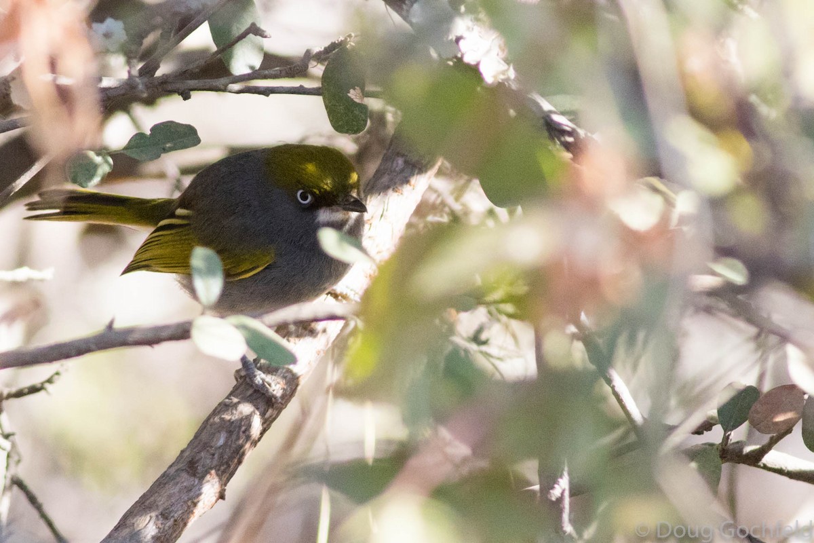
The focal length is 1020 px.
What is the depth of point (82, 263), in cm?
39.3
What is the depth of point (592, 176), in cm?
17.7
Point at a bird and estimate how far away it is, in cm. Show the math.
Location: (237, 224)
Endpoints: (28, 219), (362, 221)
Size in pixels = sqrt((362 - 28)**2 + (221 - 219)**2) = 334 px
Physical size ~ 11.8 cm
Depth = focal length * physical size / size in pixels = 1020 * 11.8 / 334 = 36.0 cm
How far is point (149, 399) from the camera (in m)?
0.38
